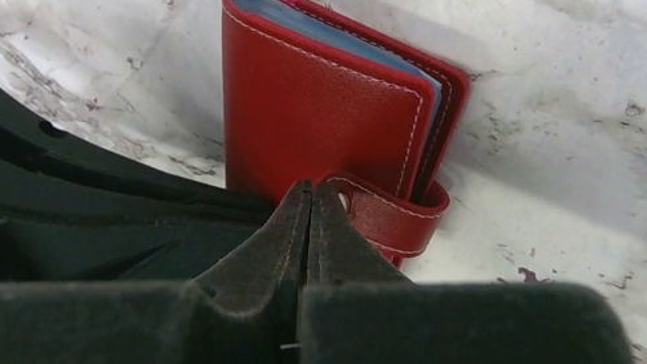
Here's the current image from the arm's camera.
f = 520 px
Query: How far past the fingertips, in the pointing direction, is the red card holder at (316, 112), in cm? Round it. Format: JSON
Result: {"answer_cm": 2}
